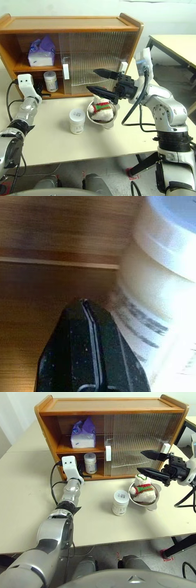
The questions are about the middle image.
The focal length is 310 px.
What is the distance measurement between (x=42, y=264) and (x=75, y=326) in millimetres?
174

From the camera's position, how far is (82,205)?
0.768 ft

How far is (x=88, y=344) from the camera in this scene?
7.9 cm

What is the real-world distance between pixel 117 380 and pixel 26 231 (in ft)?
0.621

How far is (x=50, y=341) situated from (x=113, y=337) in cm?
1.9

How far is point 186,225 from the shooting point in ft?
0.352

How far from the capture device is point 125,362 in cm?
7.8

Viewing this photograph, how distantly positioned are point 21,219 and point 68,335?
171mm

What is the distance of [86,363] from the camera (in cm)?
7.4

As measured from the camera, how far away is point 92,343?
0.080 m

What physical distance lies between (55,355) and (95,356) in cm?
1.2

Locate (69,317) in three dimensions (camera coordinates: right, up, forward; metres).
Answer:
(-0.008, -0.007, 0.089)

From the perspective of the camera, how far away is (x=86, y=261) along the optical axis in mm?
263

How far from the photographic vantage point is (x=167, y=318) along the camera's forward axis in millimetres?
119

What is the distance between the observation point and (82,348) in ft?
0.255

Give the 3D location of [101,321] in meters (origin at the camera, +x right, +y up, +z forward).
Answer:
(0.001, -0.008, 0.089)

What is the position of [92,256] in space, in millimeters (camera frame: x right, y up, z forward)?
(-6, 33, 266)
